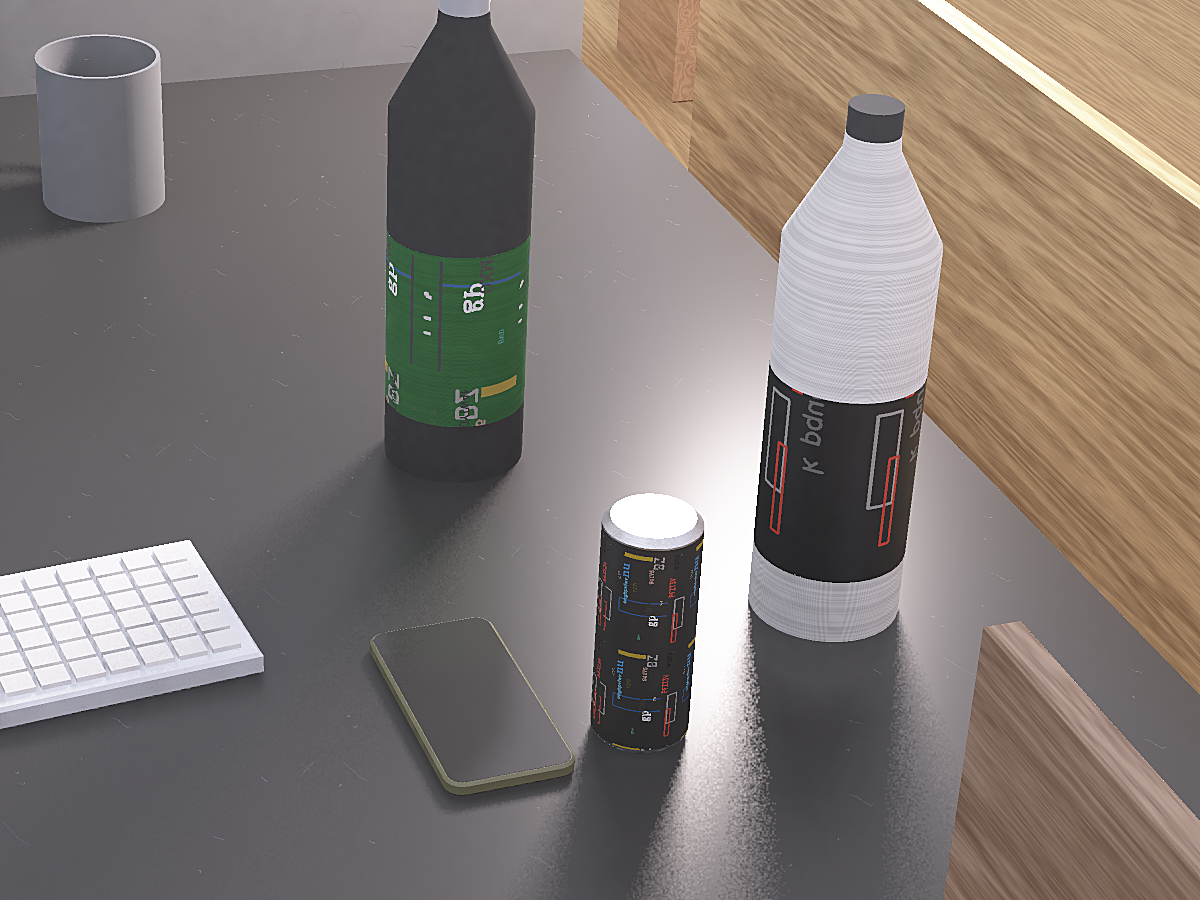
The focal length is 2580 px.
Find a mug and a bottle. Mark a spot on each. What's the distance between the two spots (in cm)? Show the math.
Mug: pixel (100, 127), depth ≈ 188.5 cm
Bottle: pixel (458, 254), depth ≈ 153.4 cm
Gap in the image plane ≈ 30.6 cm
Depth gap = 188.5 − 153.4 = 35.1 cm
Distance = √(gap in the image plane² + depth gap²) = √(30.6² + 35.1²) = 46.6 cm
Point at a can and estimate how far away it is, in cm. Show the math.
Position in the image: (646, 622)
Edges: (639, 752), (654, 494)
Size in the image = √((654 − 639)² + (752 − 494)²) = 258 px
Real size ≈ 14.0 cm
Depth = focal length × real size ÷ size in the image = 2580 × 14.0 ÷ 258 = 140.0 cm
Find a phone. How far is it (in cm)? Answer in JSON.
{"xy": [471, 706], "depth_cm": 138.7}
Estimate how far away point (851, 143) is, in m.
1.362
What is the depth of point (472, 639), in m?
1.444
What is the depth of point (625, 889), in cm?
127.2
